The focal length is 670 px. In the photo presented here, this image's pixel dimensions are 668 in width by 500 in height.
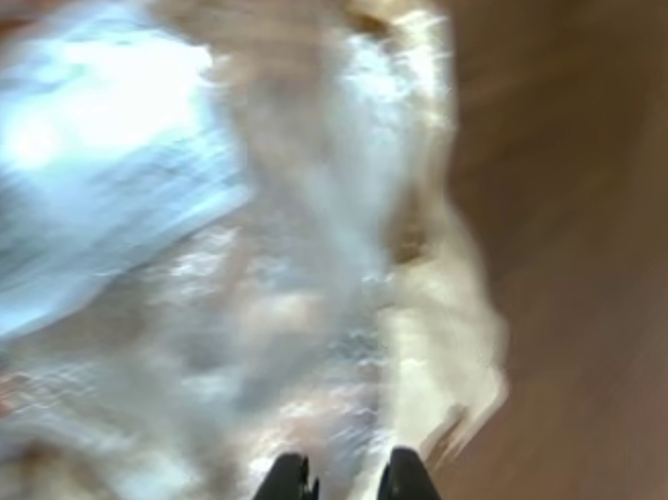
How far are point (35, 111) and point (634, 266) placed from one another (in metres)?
0.28

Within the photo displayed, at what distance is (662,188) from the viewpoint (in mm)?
310

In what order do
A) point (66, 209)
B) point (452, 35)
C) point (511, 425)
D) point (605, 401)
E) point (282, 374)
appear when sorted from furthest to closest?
point (605, 401), point (511, 425), point (452, 35), point (282, 374), point (66, 209)

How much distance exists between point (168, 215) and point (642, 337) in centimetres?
29.1

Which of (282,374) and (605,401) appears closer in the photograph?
(282,374)

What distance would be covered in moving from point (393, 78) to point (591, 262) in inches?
6.56

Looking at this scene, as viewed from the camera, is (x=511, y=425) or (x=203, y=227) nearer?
(x=203, y=227)

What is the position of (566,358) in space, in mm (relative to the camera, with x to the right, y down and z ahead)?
(101, 47, 289)

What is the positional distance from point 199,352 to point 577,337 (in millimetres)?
207

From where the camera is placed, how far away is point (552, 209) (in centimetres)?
25.3

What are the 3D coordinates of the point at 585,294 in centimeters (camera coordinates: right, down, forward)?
(10.7, 1.9, 28.6)

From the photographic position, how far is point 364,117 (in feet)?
0.48

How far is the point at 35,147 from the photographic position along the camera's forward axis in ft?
0.33

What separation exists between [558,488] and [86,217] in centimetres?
28.4

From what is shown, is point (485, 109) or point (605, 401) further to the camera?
point (605, 401)

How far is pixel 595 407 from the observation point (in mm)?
321

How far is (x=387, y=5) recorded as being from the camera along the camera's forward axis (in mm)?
150

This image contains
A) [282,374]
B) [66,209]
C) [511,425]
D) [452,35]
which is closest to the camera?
[66,209]

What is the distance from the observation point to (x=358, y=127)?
146mm

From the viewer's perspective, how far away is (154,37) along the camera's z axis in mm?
110

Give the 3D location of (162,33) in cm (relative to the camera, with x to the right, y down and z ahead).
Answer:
(-2.9, -3.7, 11.1)

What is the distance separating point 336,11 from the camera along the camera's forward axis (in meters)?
0.14

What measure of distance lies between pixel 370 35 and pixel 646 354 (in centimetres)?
27.0
